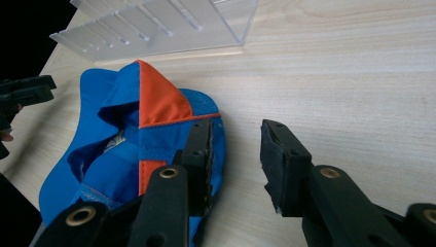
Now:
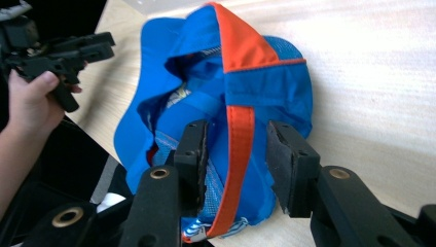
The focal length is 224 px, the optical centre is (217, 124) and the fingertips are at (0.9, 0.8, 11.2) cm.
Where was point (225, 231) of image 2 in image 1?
out of view
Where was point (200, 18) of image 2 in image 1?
[130, 72]
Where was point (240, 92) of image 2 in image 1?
[153, 146]
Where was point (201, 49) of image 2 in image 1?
[131, 101]
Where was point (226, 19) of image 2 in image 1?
[148, 77]
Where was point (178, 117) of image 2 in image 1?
[104, 168]
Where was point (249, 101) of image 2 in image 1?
[161, 155]
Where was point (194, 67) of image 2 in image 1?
[131, 116]
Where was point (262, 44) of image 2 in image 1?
[179, 101]
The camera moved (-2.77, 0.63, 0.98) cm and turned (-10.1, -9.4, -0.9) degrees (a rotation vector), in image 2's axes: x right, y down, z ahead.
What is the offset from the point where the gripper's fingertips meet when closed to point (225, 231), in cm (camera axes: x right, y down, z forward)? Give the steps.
In image 1: out of view, so can't triangulate
Estimated depth ≈ 13.9 cm
Right of the camera = (x - centre x) × depth / focal length = (225 - 217) × 13.9 / 224 = 0.5 cm
Down from the camera = (y - centre y) × depth / focal length = (231 - 124) × 13.9 / 224 = 6.6 cm
From the fingertips = (right, down, depth) - fingertips = (0.5, 6.6, 13.9) - (0.9, 0.8, 11.2) = (-0.4, 5.8, 2.7) cm
Would the fingertips close on that exact spot? no
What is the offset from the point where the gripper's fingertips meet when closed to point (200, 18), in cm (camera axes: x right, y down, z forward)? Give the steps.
In image 1: (130, 72)
Lens distortion: small
Corrected for the turn = (130, 72) rotated by (10.1, 9.4, 0.9) degrees = (168, 31)
Parallax in x = 168 - 200 = -32 px
Pixels from centre = 168 - 217 = -49 px
Depth = (focal length × move right - pixels from centre × move ahead) / parallax = (224 × (-2.77) - (-49) × 0.98) / (-32) = (-620.48 - (-48.02)) / (-32) = -572.46 / (-32) = 17.9 cm
Right of the camera = (x - centre x) × depth / focal length = (200 - 217) × 17.9 / 224 = -1.4 cm
Down from the camera = (y - centre y) × depth / focal length = (18 - 124) × 17.9 / 224 = -8.5 cm
From the fingertips = (right, down, depth) - fingertips = (-1.4, -8.5, 17.9) - (0.9, 0.8, 11.2) = (-2.3, -9.3, 6.7) cm
Would the fingertips close on that exact spot? no
